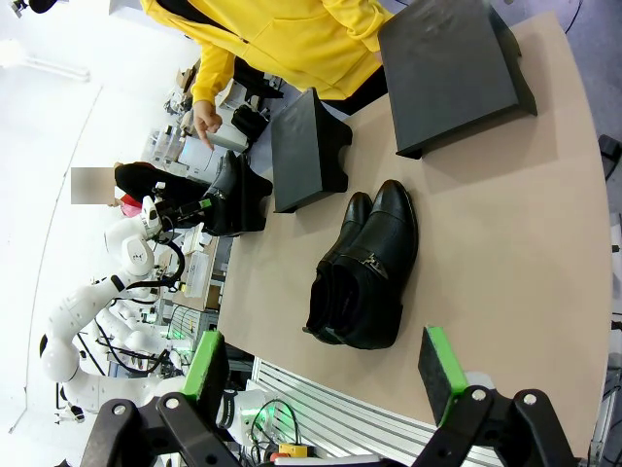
Looking through the camera, the surface at (x=374, y=169) is about 66.6 centimetres away.
The surface at (x=57, y=268) has a depth from the camera of 399.3 centimetres.
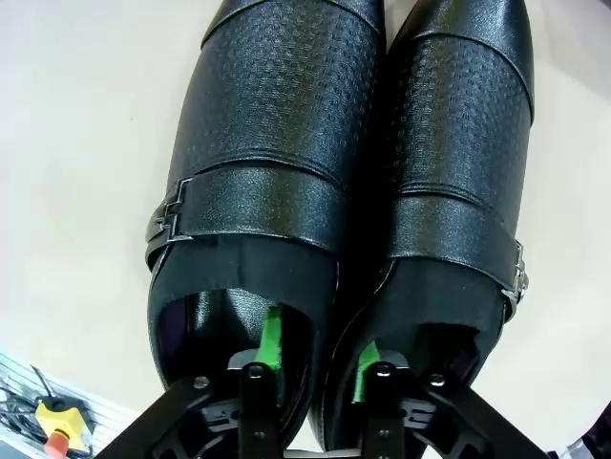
Looking through the camera, the surface at (x=78, y=43) is about 15.7 centimetres away.
The surface at (x=35, y=366) has a depth from the camera of 24.1 centimetres.
